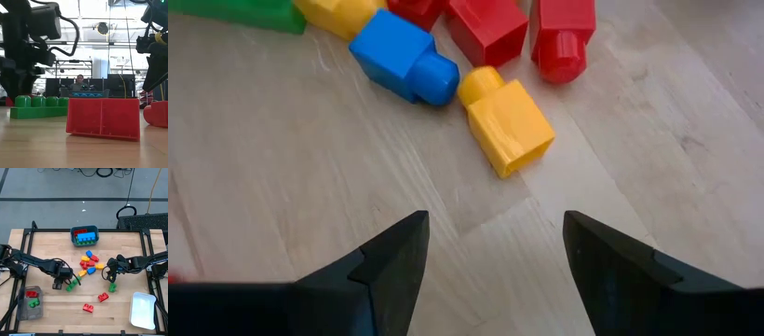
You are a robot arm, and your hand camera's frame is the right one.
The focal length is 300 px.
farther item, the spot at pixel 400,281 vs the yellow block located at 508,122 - the yellow block located at 508,122
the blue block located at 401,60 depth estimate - 16.5cm
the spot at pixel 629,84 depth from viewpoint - 19.1cm
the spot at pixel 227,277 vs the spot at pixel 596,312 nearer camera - the spot at pixel 596,312
